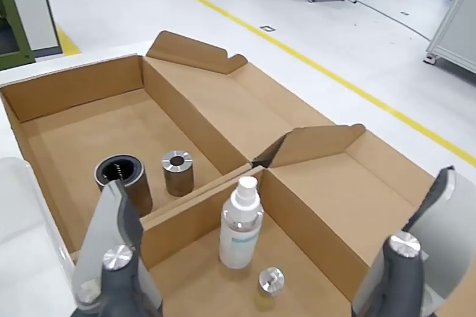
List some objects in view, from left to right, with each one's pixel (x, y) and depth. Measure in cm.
small metal cylinder: [128, 169]; 33.2 cm
small metal cylinder: [177, 165]; 38.0 cm
open cardboard box: [185, 93]; 44.0 cm
clear spray bottle: [242, 216]; 26.0 cm
small metal cylinder: [271, 283]; 29.0 cm

